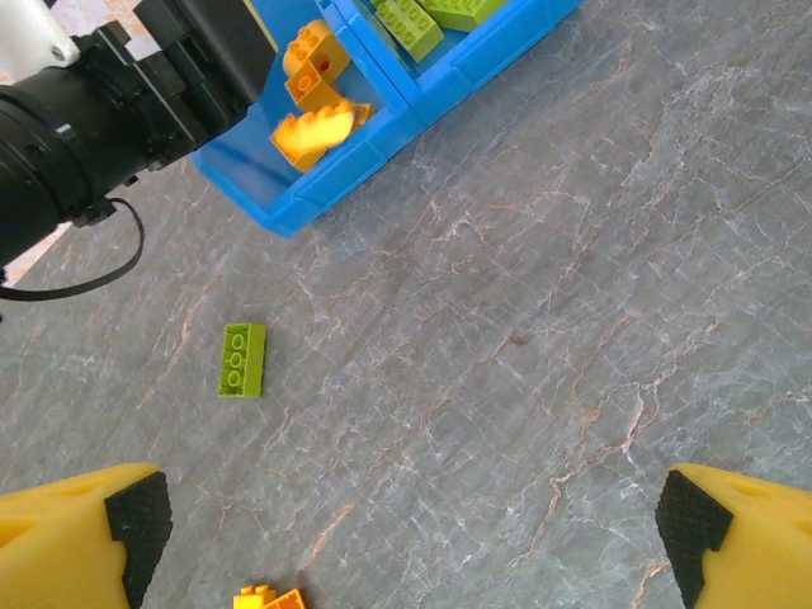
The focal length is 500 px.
<question>If a person described the green lego seen at (244, 345) as being to the left of the lime green studded brick seen at (410, 31) here, did they get it right?</question>
<answer>yes</answer>
<question>Were the wrist camera rolled upside down about its lens axis, would the lime green studded brick seen at (410, 31) show up to the left or right of the green lego seen at (244, 345)?</question>
<answer>left</answer>
<question>Which of the green lego seen at (244, 345) or the lime green studded brick seen at (410, 31) survives longer if the picture is cropped upward from its bottom?</question>
<answer>the lime green studded brick</answer>
